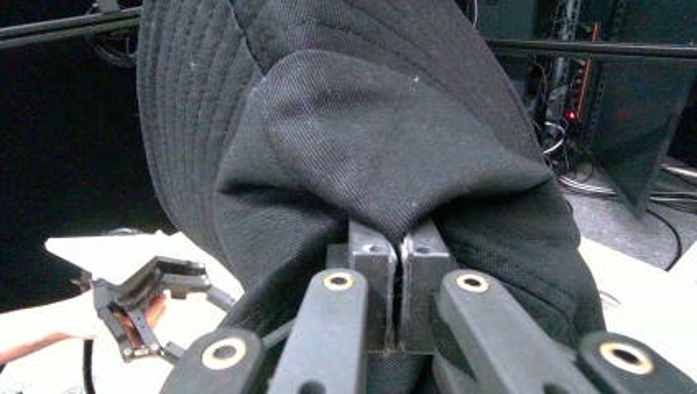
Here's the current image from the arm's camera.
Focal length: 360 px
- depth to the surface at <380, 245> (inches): 3.2
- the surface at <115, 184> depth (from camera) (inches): 45.2
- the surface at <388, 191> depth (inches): 3.4
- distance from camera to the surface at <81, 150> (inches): 41.7
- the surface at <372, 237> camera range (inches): 3.3
